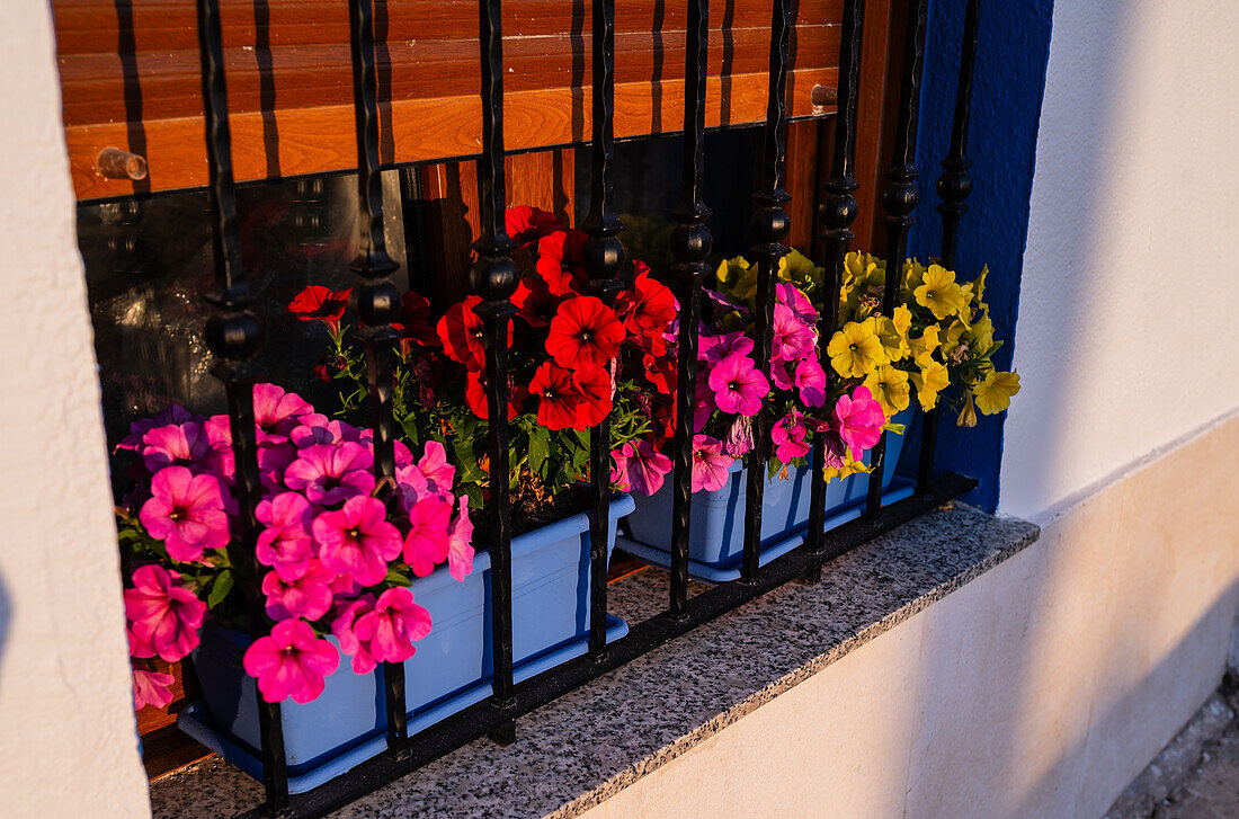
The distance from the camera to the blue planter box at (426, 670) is 1.40 m.
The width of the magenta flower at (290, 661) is 0.07 m.
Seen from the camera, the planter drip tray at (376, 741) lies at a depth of 1.37 m.
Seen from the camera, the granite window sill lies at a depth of 1.56 m.
